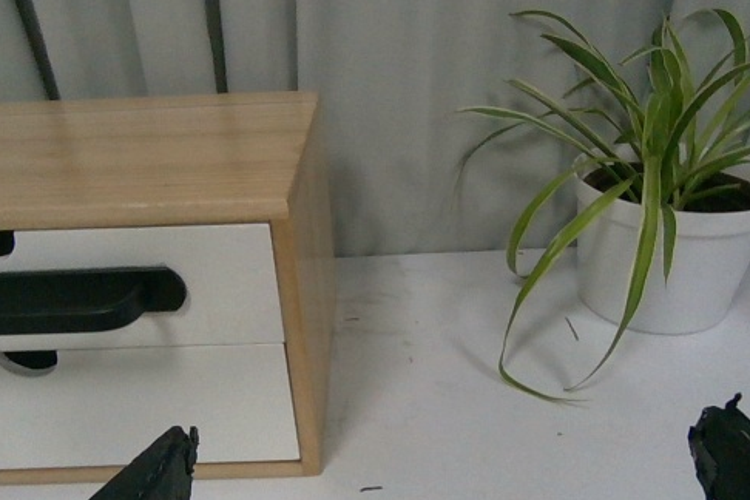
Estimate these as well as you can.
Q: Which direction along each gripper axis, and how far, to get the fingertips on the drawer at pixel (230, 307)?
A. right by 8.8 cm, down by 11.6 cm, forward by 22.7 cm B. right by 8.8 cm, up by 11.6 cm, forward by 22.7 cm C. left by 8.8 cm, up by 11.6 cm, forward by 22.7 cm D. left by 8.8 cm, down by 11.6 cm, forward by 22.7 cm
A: D
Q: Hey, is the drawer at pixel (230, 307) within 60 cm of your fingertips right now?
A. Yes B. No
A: A
